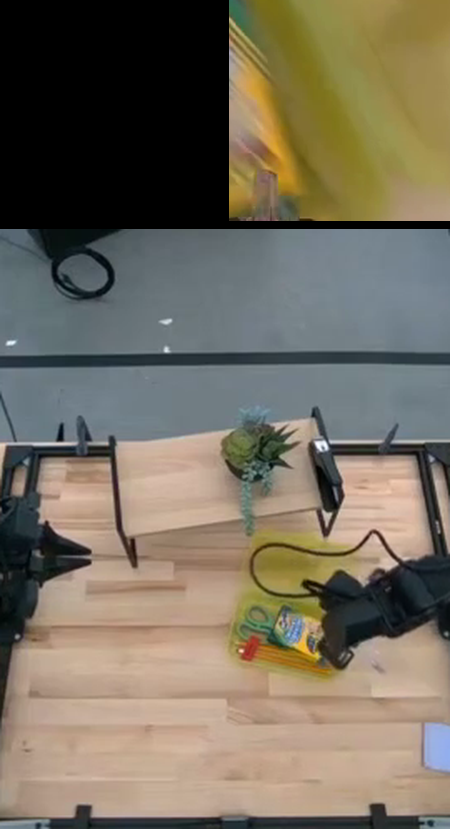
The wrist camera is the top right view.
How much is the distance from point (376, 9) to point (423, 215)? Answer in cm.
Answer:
Approximately 9.9 cm.
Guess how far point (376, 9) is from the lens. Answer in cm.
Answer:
Approximately 21.4 cm.
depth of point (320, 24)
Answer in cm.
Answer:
Approximately 20.7 cm.
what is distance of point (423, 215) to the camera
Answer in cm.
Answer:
Approximately 21.5 cm.
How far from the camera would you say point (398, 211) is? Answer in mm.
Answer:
Approximately 212 mm.
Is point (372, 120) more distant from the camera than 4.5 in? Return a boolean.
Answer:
True
